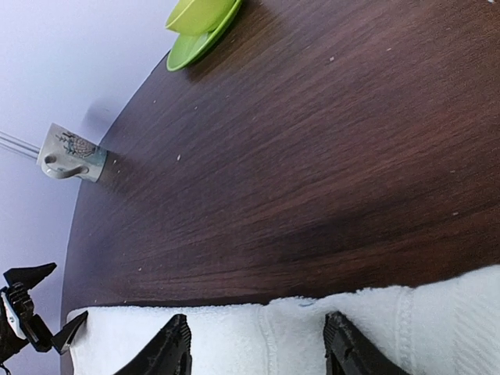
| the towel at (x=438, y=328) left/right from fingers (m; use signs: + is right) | 0.063 |
